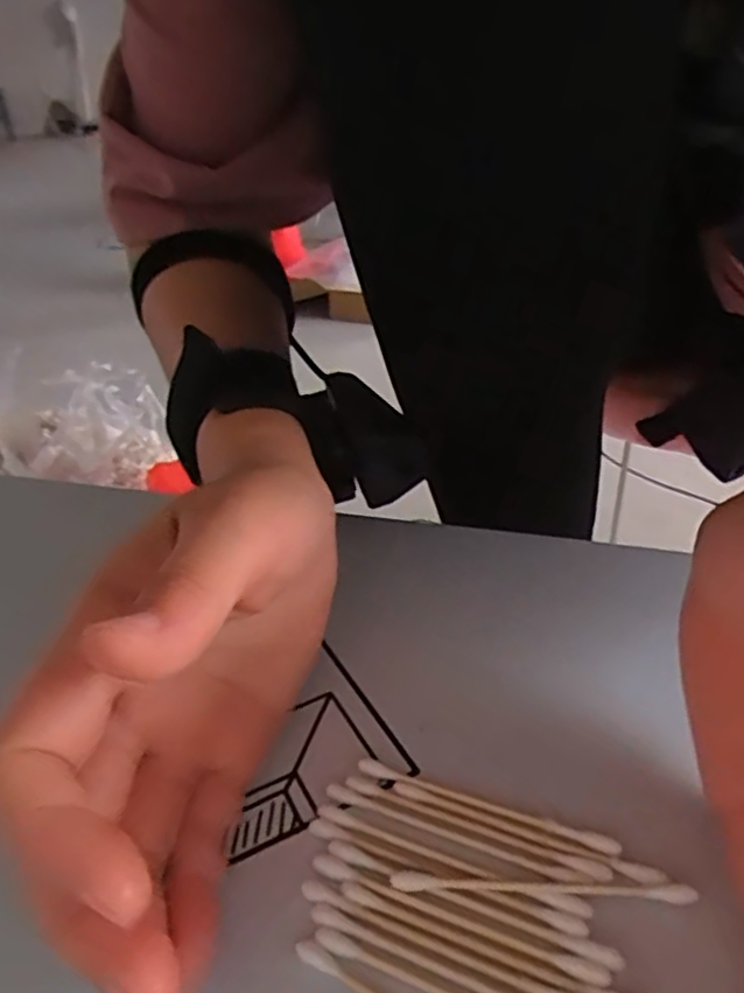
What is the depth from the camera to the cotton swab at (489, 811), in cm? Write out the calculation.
Edge pixels: (359, 770), (618, 854)
Physical size across the line of sight ≈ 7.4 cm
Size in the image = √((618 - 359)² + (854 - 770)²) = 272 px
Focal length ≈ 720 px
Depth = focal length · physical size / size in the image = 720 · 7.4 / 272 = 19.6 cm
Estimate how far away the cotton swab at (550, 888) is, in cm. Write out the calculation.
Edge pixels: (391, 880), (697, 894)
Physical size across the line of sight ≈ 7.4 cm
Size in the image = √((697 - 391)² + (894 - 880)²) = 306 px
Depth = focal length · physical size / size in the image = 720 · 7.4 / 306 = 17.4 cm
